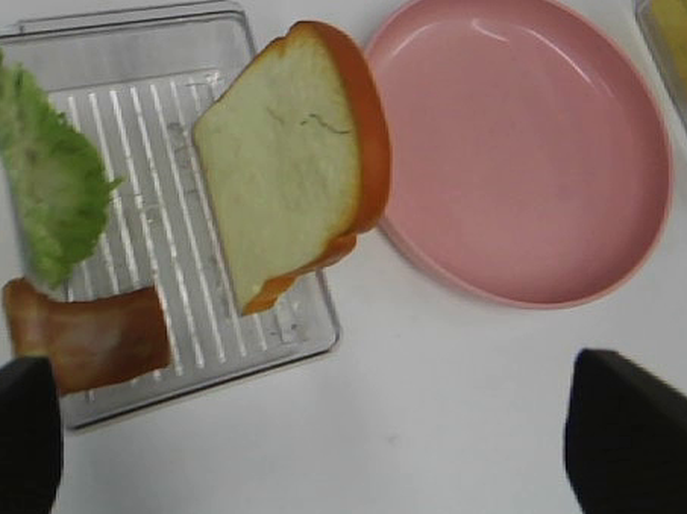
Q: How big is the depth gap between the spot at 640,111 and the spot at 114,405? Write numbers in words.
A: one hundred nineteen millimetres
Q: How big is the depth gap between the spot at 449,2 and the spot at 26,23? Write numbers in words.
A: one hundred nine millimetres
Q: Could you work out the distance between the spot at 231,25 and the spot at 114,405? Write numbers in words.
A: two hundred five millimetres
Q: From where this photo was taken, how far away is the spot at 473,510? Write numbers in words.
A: four hundred five millimetres
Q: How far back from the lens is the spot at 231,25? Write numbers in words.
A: three hundred ninety-four millimetres
